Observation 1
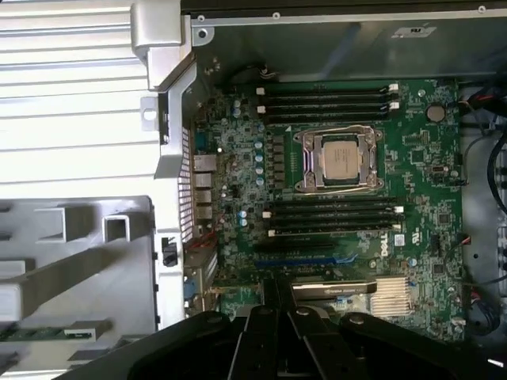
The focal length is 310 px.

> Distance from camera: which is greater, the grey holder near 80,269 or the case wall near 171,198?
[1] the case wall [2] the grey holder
[2] the grey holder
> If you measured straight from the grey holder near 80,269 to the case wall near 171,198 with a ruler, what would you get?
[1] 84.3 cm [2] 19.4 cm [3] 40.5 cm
[2] 19.4 cm
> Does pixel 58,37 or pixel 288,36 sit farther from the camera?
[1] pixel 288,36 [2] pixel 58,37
[2] pixel 58,37
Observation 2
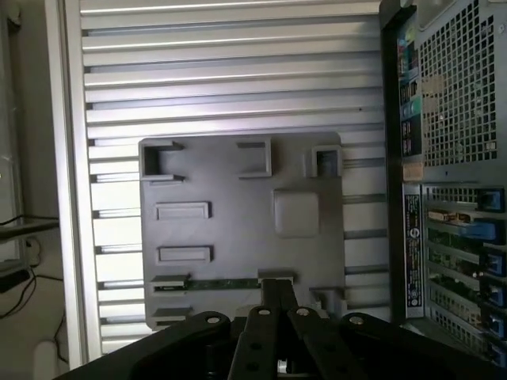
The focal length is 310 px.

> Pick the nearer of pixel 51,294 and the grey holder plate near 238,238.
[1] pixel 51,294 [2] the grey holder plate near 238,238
[2] the grey holder plate near 238,238
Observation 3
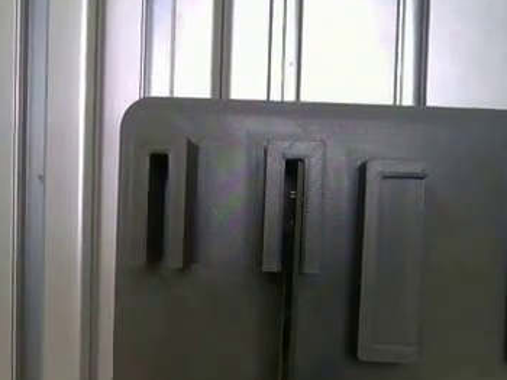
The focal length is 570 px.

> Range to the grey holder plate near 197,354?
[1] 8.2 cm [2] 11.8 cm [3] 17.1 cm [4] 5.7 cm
[3] 17.1 cm
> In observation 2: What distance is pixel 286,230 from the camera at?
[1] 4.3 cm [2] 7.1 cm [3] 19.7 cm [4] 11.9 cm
[3] 19.7 cm
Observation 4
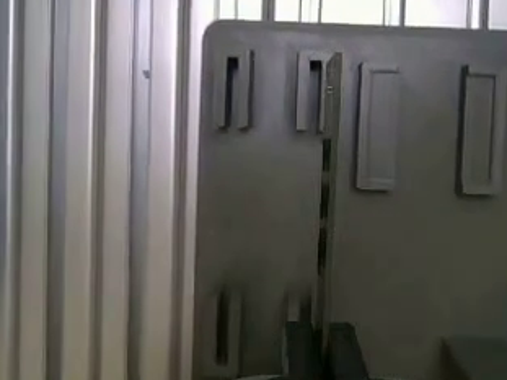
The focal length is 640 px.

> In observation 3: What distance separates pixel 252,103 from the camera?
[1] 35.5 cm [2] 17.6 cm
[2] 17.6 cm
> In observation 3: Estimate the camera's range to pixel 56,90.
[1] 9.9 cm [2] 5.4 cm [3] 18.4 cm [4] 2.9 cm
[3] 18.4 cm
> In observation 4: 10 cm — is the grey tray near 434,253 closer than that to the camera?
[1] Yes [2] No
[2] No
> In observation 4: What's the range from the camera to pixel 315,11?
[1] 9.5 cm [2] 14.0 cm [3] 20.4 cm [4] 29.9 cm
[4] 29.9 cm
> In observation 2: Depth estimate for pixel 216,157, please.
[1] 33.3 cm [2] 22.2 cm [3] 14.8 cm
[1] 33.3 cm
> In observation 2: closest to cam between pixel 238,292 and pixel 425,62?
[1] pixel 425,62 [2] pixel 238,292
[1] pixel 425,62
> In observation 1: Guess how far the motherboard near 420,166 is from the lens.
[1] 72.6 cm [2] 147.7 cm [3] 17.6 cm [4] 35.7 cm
[4] 35.7 cm
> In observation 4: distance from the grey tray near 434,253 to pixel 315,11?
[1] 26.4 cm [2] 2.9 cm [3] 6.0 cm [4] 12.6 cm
[4] 12.6 cm
